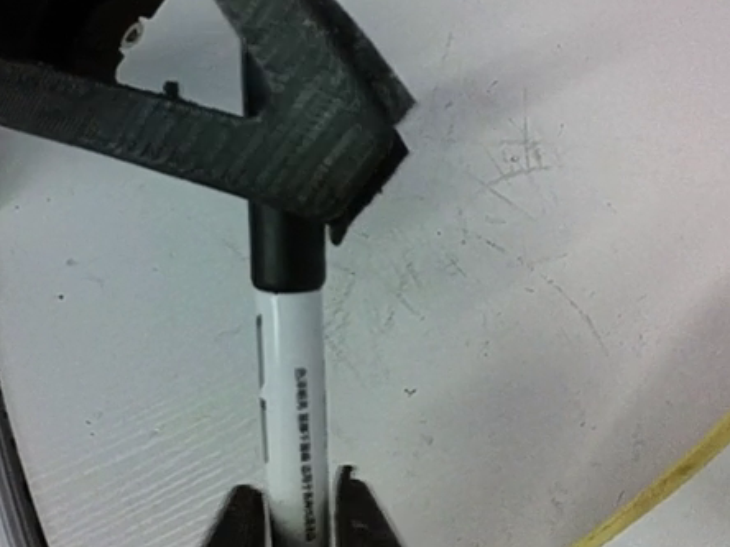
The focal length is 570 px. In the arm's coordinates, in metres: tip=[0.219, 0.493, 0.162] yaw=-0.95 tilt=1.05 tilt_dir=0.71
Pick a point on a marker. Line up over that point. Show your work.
Marker: pixel (288, 245)
Going straight down, the gripper lands at: (309, 506)
Gap right in the picture: about 0.003 m
Gap up in the picture: about 0.030 m
Picture right, in the arm's axes = (cos(yaw), sin(yaw)) = (cos(-0.95), sin(-0.95)) = (0.582, -0.813)
Picture up, in the arm's axes = (-sin(yaw), cos(yaw)) = (0.813, 0.582)
Move = gap right * picture right + gap up * picture up = 0.003 * (0.582, -0.813) + 0.030 * (0.813, 0.582) = (0.026, 0.015) m
Target = tip + move = (0.219, 0.493) + (0.026, 0.015) = (0.245, 0.508) m
Length of the move = sqrt(0.026^2 + 0.015^2) = 0.030 m
Lined up already (within 0.02 m)? 0.030 >= 0.02, so no
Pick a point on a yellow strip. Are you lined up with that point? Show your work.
Yellow strip: pixel (635, 510)
Going straight down, the gripper lands at: (309, 506)
Gap right in the picture: about 0.088 m
Gap up in the picture: about -0.008 m
Picture right, in the arm's axes = (cos(yaw), sin(yaw)) = (cos(-0.95), sin(-0.95)) = (0.582, -0.813)
Picture up, in the arm's axes = (-sin(yaw), cos(yaw)) = (0.813, 0.582)
Move = gap right * picture right + gap up * picture up = 0.088 * (0.582, -0.813) + (-0.008) * (0.813, 0.582) = (0.045, -0.076) m
Target = tip + move = (0.219, 0.493) + (0.045, -0.076) = (0.264, 0.417) m
Length of the move = sqrt(0.045^2 + (-0.076)^2) = 0.088 m
Lined up (within 0.02 m)? 0.088 >= 0.02, so no
